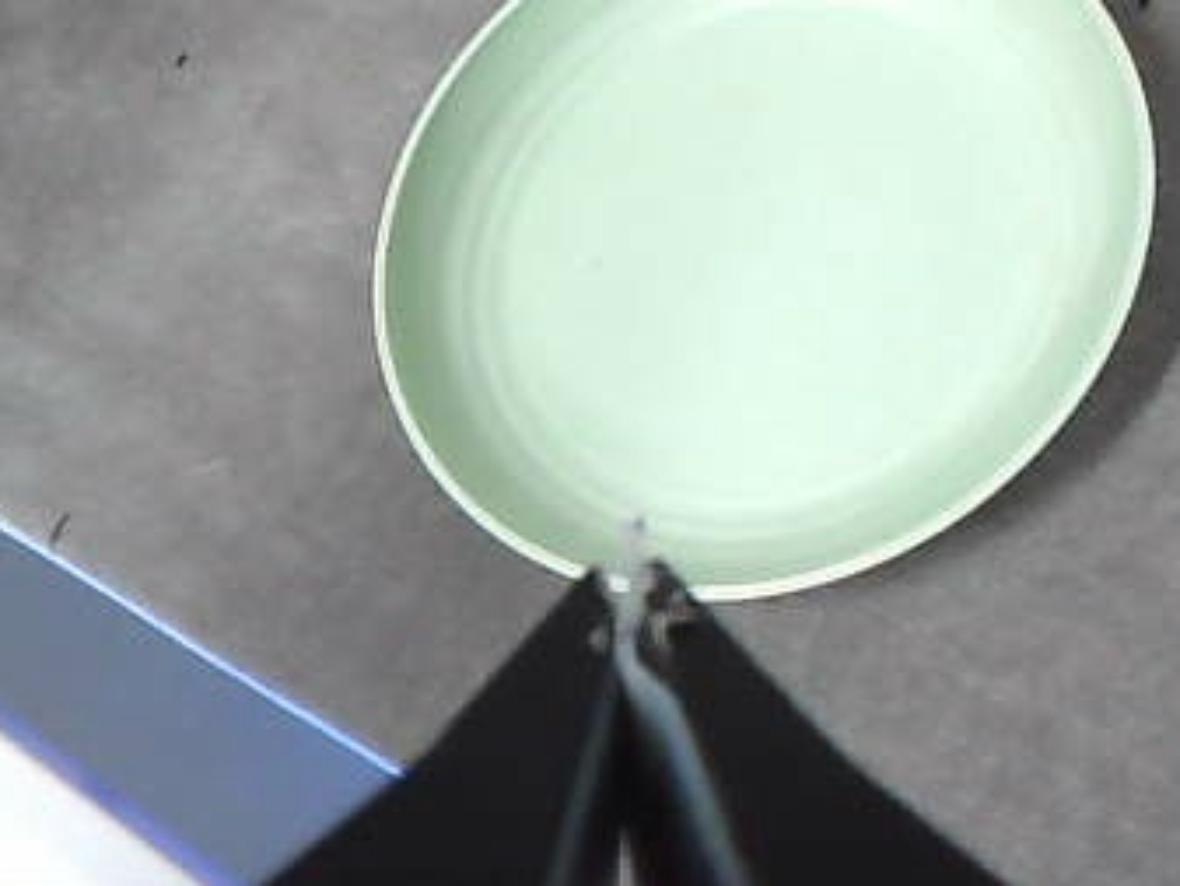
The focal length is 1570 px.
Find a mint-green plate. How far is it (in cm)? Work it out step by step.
Location: (761, 246)
Endpoints: (400, 417), (1127, 54)
Size in the image = sqrt((1127 - 400)^2 + (417 - 54)^2) = 813 px
True size ≈ 19.4 cm
Depth = focal length * true size / size in the image = 1570 * 19.4 / 813 = 37.5 cm
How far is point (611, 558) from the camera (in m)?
0.369
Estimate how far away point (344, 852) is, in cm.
8.5
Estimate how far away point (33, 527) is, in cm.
45.1
